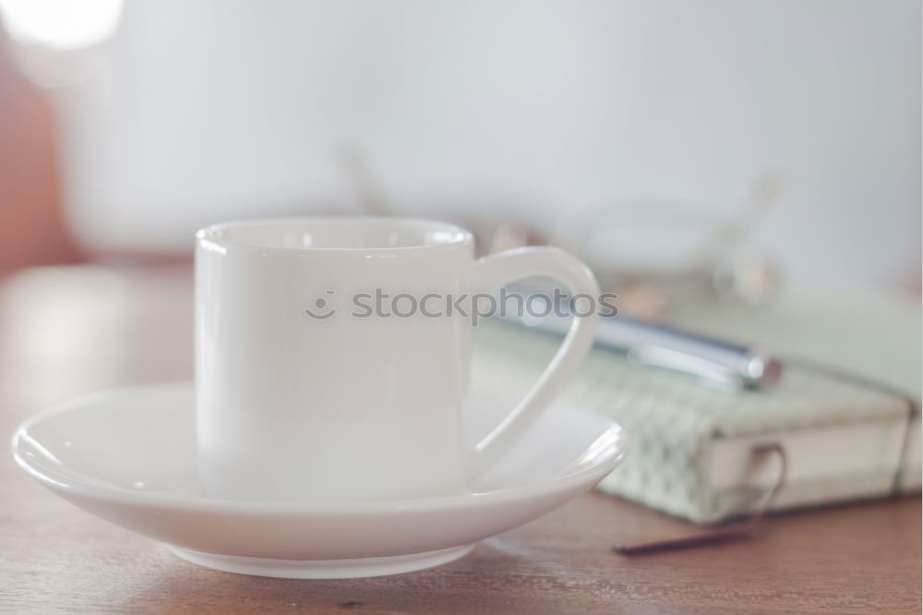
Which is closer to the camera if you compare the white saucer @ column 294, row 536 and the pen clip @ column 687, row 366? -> white saucer
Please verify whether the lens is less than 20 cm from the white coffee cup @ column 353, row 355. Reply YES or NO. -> NO.
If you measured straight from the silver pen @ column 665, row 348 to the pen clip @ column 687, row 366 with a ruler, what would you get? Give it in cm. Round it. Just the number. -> 1
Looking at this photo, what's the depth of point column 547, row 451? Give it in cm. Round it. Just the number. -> 38
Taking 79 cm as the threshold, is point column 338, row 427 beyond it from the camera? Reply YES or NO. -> NO.
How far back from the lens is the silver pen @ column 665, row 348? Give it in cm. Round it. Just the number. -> 41
